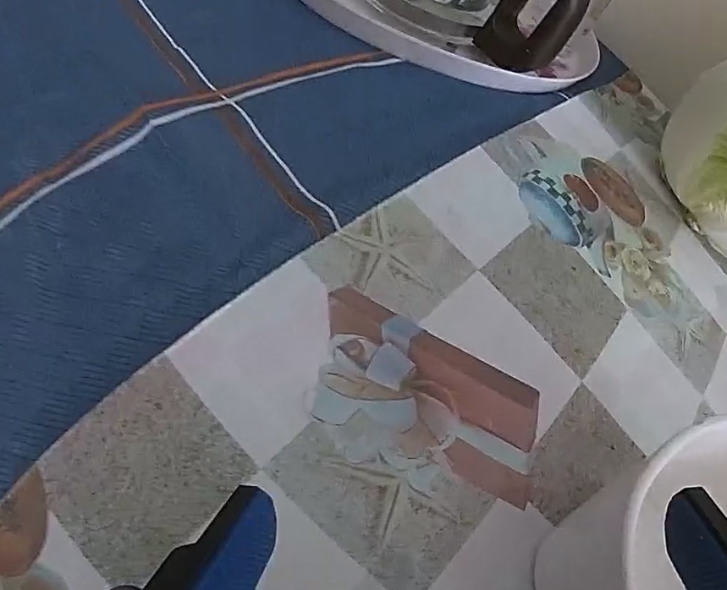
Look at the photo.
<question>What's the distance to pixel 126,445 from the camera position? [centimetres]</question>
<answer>14.5</answer>
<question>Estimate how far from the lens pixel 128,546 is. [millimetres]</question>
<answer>131</answer>
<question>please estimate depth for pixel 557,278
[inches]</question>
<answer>9.3</answer>
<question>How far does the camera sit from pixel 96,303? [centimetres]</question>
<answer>16.4</answer>
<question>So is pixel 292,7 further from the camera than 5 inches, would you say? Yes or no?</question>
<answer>yes</answer>
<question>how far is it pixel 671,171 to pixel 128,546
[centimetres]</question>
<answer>35.7</answer>
